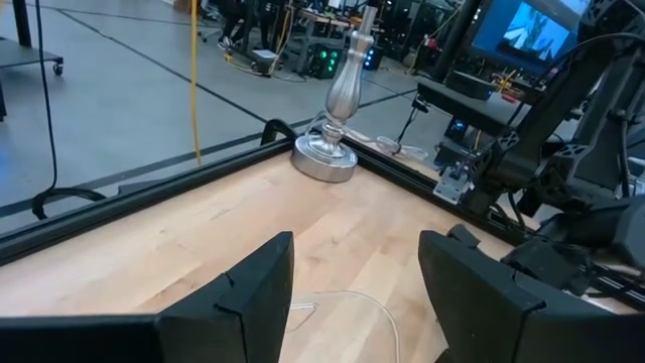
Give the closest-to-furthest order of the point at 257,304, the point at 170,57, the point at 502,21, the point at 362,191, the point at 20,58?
the point at 257,304
the point at 362,191
the point at 502,21
the point at 20,58
the point at 170,57

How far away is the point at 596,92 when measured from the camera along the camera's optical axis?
40.1 cm

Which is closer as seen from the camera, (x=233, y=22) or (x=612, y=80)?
(x=612, y=80)

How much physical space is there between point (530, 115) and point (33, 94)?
2.799 m

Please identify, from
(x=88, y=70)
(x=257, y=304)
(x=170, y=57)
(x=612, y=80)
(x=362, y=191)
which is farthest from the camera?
(x=170, y=57)

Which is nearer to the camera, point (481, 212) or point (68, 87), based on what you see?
point (481, 212)

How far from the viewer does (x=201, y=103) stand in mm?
2809

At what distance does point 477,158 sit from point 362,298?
15.17 inches

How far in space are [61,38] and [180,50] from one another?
44.11 inches

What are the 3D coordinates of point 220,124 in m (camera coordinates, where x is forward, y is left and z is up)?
(2.581, 0.831, 0.479)

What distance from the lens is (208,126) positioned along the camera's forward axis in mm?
2496

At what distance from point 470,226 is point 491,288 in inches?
23.48

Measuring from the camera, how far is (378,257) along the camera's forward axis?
456mm

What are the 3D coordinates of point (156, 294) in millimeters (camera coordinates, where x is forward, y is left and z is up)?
(309, 161, -105)

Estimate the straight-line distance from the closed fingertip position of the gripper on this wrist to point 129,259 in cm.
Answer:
31.2

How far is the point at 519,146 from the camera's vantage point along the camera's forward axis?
534mm

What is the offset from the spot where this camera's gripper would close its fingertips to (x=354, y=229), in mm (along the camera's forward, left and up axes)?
(386, -34, -48)

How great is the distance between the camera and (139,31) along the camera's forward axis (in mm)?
4032

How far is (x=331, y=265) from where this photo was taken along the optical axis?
41.4 centimetres

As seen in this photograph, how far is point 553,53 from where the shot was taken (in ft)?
3.571

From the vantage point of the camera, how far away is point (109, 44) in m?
3.363

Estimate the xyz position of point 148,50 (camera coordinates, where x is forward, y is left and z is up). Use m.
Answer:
(3.506, 1.911, 1.452)

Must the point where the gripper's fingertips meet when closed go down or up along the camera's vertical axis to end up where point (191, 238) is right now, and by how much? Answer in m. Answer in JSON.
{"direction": "down", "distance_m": 0.044}

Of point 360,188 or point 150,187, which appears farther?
point 360,188

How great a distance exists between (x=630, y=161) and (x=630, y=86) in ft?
0.286

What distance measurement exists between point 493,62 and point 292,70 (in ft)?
13.309

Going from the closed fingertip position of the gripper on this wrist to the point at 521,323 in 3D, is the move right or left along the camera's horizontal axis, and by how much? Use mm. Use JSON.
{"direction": "right", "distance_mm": 26}
